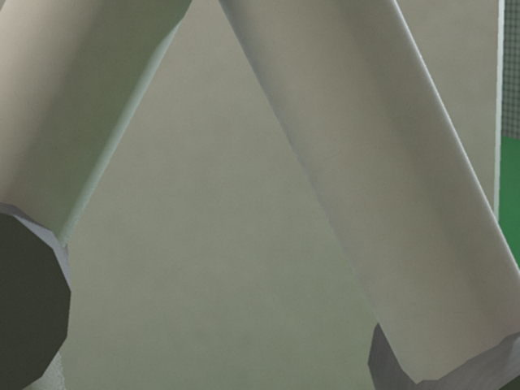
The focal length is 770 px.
### Which is closest to the camera between the spot at pixel (383, 346) and the spot at pixel (450, 335)?
spot at pixel (450, 335)

### At what distance from the camera does the spot at pixel (10, 361) appear in centimetres? Number only.
26.6

### Say the depth of the spot at pixel (506, 283). In centimetres, please. Number only.
28.2

### How far is the spot at pixel (488, 321) from the spot at pixel (10, 361) in centimetres? Number only.
16.9

### please estimate depth for the spot at pixel (424, 113)
In centimetres, please. Number only.
27.0

### How far back from the lens is the spot at pixel (488, 321) in centimetres? Number only.
27.8

